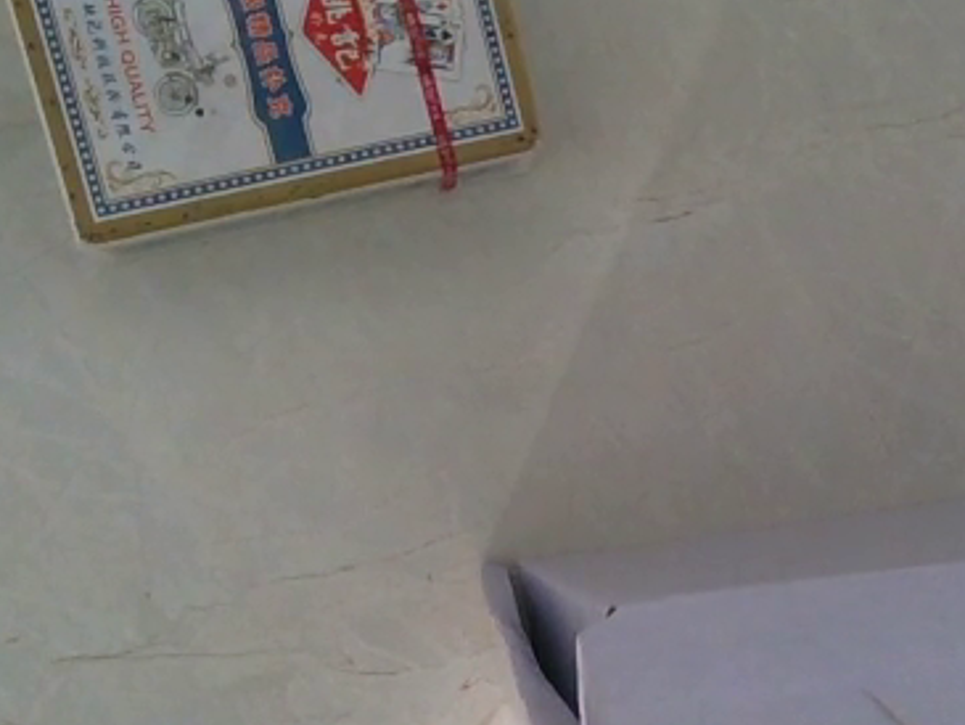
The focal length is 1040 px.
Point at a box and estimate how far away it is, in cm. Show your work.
Pixel: (289, 35)
Endpoints: (35, 84), (506, 1)
Apparent span = √((506 - 35)² + (84 - 1)²) = 478 px
Physical span ≈ 8.7 cm
Depth = focal length × physical span / apparent span = 1040 × 8.7 / 478 = 18.9 cm
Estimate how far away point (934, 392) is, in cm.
23.8
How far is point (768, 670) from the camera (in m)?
0.097
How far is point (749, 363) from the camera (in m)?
0.230
